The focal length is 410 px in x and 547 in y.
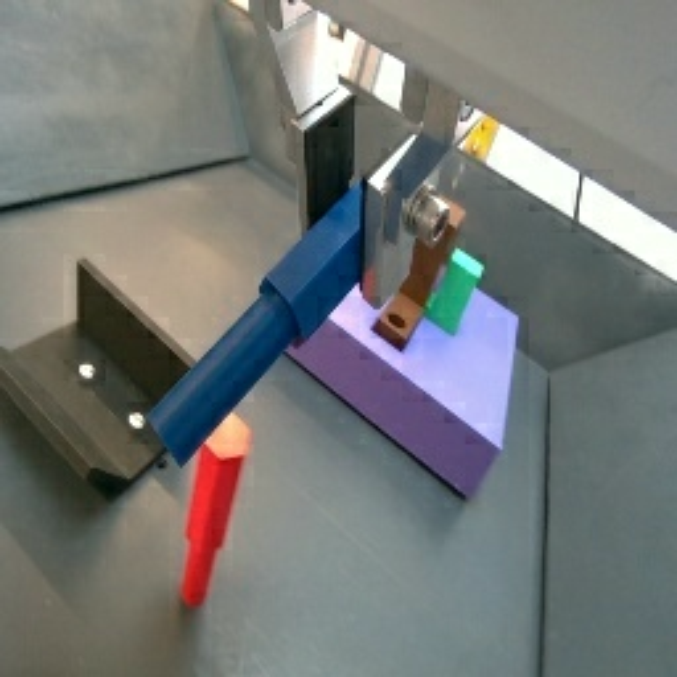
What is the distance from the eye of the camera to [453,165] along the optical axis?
58.1cm

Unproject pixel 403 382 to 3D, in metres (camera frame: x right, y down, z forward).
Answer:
(0.062, 0.028, 0.353)

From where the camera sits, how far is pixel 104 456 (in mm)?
264

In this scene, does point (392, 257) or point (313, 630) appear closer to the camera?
point (392, 257)

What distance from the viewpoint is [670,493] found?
0.329 meters

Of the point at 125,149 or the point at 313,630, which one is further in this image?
the point at 125,149

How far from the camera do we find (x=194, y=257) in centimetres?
45.6

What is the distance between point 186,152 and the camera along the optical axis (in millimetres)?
584

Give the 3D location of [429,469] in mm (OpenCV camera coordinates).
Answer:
(89, 89, 372)

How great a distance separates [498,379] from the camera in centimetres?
40.0

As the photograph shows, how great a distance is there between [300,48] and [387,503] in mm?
268

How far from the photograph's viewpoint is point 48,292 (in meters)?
0.348

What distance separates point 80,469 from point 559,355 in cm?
57.0

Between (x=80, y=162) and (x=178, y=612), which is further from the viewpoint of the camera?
(x=80, y=162)

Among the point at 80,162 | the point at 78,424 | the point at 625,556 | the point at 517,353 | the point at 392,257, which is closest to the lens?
the point at 392,257

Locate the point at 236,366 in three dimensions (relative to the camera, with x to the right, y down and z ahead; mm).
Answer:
(-29, 7, 129)

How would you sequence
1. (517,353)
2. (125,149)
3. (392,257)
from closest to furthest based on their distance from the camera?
(392,257) < (125,149) < (517,353)

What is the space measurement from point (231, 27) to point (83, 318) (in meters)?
0.517

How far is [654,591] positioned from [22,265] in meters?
0.526

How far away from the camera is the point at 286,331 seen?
13.5 cm

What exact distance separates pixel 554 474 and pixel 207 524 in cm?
35.6

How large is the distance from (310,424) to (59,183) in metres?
0.333

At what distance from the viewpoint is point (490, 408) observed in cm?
36.4
